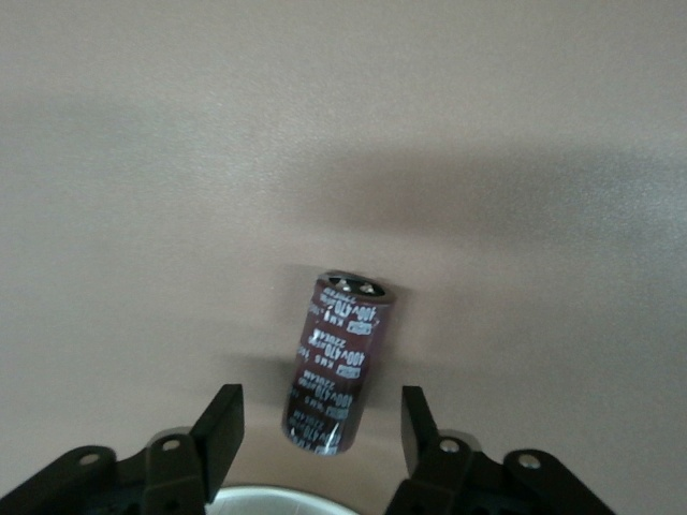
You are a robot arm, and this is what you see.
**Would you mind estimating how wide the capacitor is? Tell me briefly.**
It measures about 0.027 meters.

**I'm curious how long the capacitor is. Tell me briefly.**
Probably 0.066 meters.

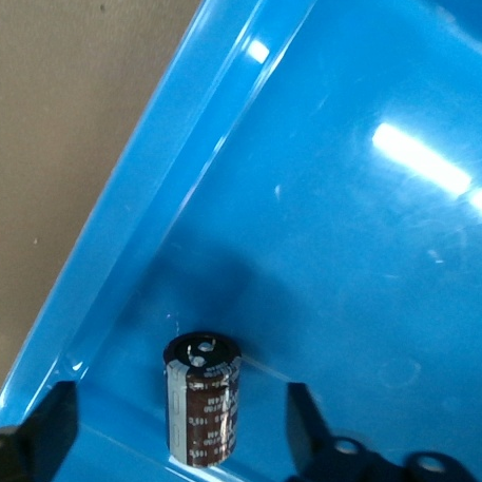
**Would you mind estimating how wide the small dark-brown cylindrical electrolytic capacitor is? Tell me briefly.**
It measures about 0.026 meters.

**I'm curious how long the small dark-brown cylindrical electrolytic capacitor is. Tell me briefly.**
Probably 0.052 meters.

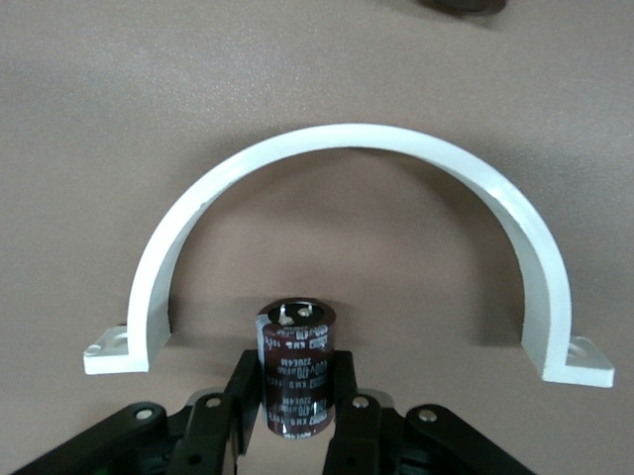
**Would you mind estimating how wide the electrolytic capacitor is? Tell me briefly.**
It measures about 0.026 meters.

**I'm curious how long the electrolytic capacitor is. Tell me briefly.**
Probably 0.052 meters.

